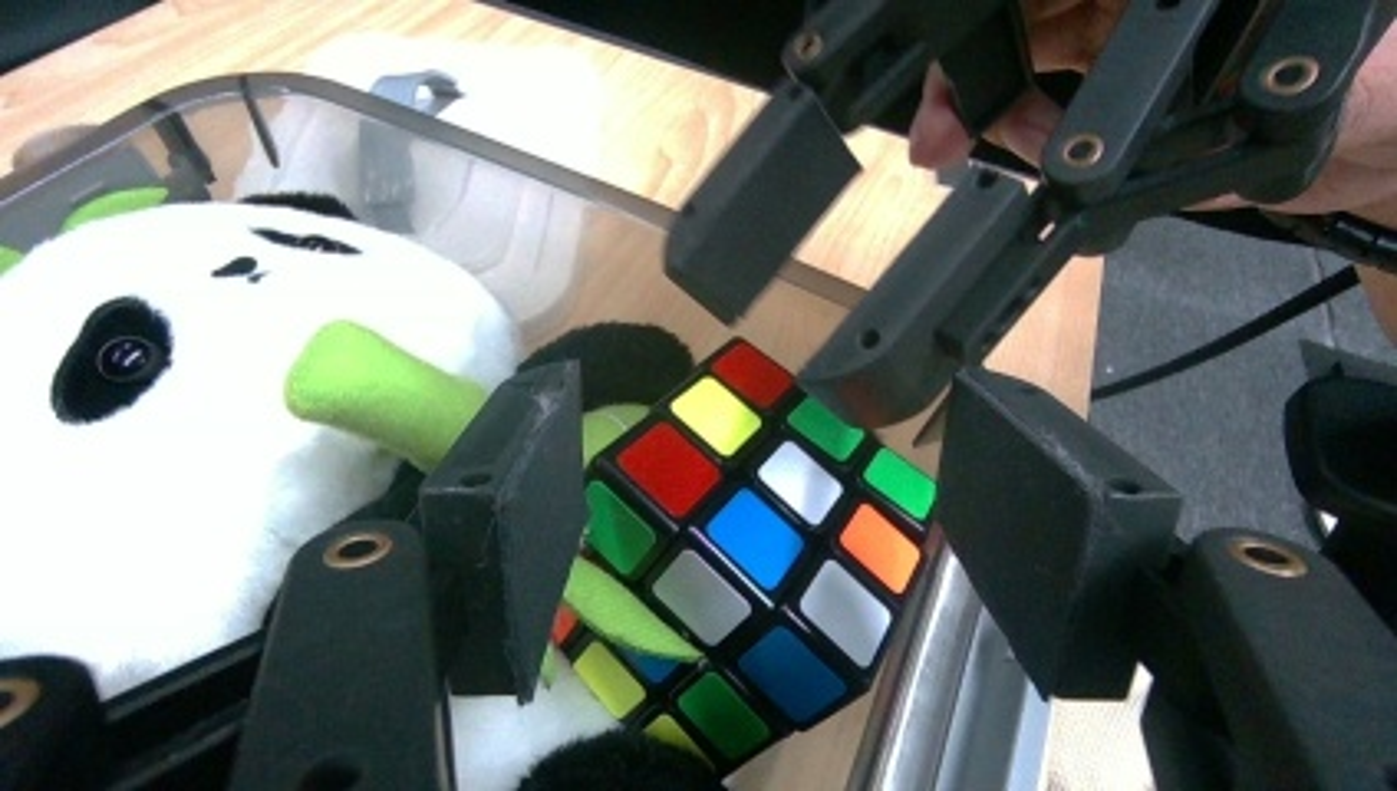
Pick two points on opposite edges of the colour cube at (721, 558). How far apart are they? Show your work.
Physical size ≈ 6.4 cm
Endpoints: (595, 464), (874, 673)
Size in pixels = √((874 - 595)² + (673 - 464)²) = 349 px
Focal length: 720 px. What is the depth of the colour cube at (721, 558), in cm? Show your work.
Depth = focal length · physical size / size in pixels = 720 · 6.4 / 349 = 13.2 cm
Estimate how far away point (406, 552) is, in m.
0.068
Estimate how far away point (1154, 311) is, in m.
1.347
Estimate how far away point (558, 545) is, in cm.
9.4
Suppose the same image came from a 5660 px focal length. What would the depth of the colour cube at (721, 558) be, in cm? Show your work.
Depth = focal length · physical size / size in pixels = 5660 · 6.4 / 349 = 103.8 cm
